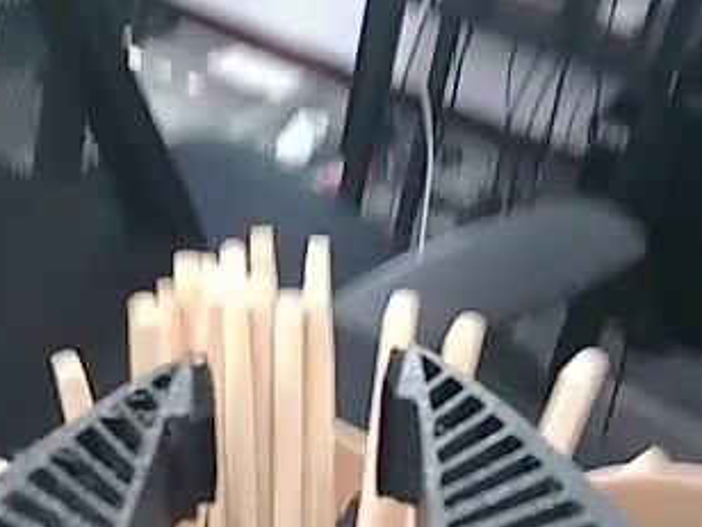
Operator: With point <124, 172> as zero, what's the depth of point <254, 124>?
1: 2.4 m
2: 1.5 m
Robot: 2
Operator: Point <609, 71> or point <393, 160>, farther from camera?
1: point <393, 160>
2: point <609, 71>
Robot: 1
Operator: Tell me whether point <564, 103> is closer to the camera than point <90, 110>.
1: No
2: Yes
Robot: 1
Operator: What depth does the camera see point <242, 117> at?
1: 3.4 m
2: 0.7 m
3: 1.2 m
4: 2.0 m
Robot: 4
